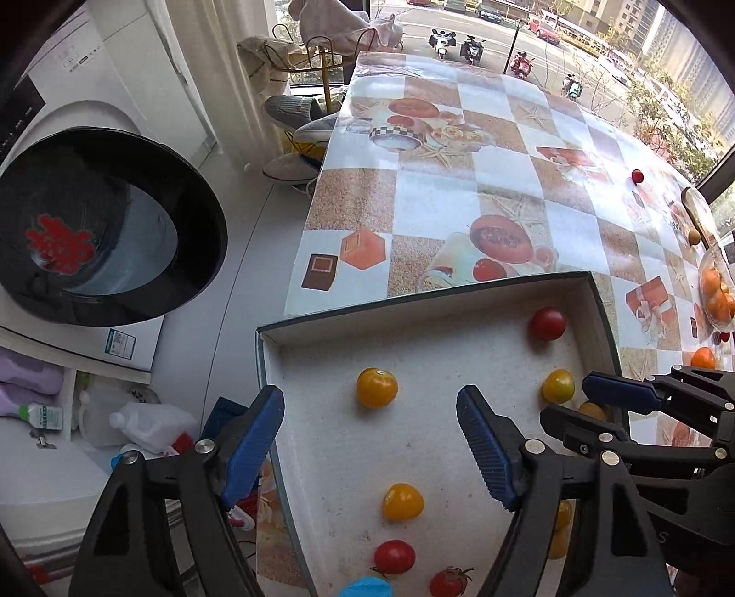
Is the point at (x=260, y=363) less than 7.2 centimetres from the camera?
No.
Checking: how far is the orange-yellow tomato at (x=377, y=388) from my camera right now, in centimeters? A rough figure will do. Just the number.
15
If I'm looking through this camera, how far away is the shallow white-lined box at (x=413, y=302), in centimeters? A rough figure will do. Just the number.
15
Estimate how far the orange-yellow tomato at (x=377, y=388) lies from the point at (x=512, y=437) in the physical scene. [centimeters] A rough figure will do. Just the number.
8
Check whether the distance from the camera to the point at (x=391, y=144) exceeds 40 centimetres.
No.
